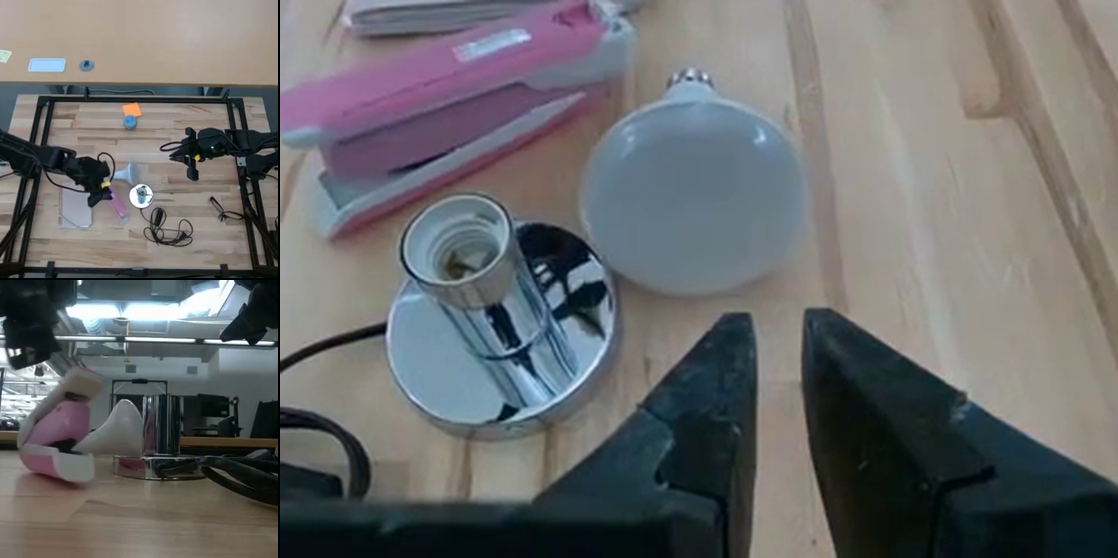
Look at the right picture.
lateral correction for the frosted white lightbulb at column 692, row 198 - Left
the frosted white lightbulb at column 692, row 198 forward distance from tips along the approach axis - 19 centimeters
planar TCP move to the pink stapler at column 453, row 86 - Left: 12 centimeters, up: 1 centimeter
